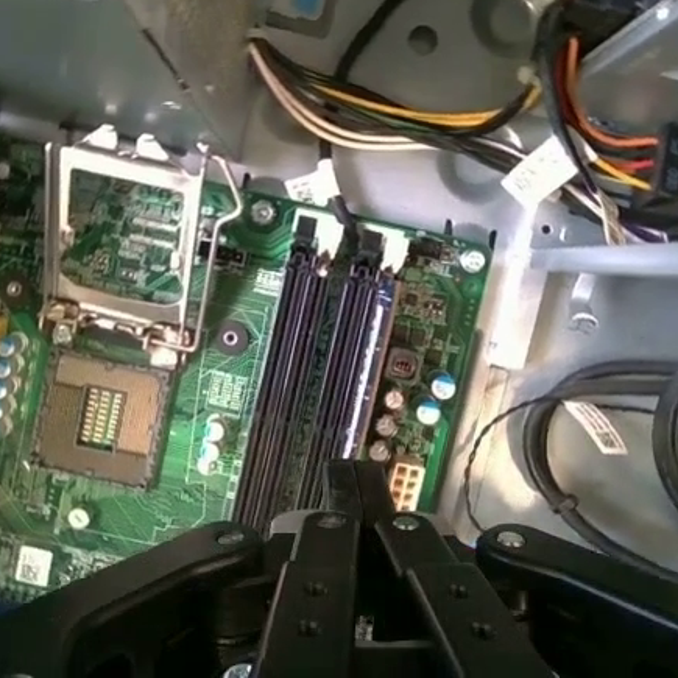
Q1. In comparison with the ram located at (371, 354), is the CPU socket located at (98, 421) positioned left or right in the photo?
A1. left

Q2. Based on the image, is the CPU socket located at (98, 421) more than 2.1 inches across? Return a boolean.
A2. false

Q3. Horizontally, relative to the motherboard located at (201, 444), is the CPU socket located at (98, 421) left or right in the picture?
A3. left

